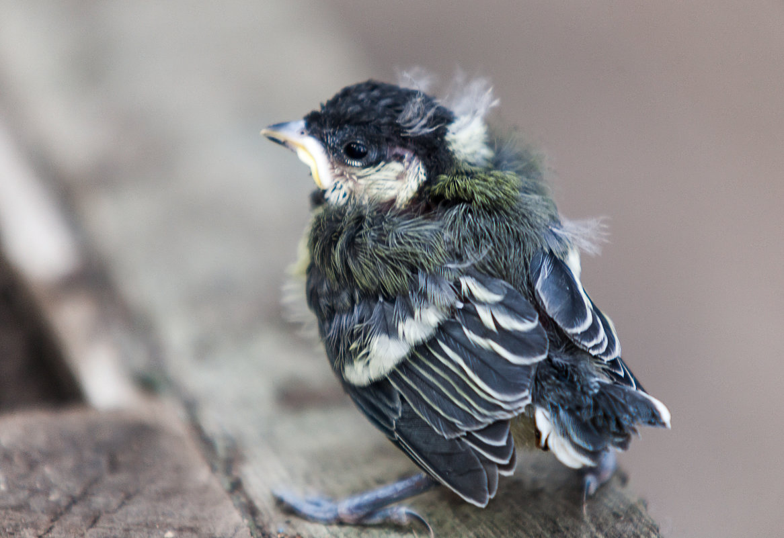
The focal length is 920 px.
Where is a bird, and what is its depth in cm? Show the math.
Position in the image: (453, 299)
Edge pixels: (359, 83), (585, 494)
Size in pixels = sqrt((585 - 359)^2 + (494 - 83)^2) = 469 px
Real size ≈ 8.0 cm
Distance = focal length * real size / size in pixels = 920 * 8.0 / 469 = 15.7 cm
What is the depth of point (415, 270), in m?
0.157
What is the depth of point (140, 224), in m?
0.223
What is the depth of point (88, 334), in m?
0.206
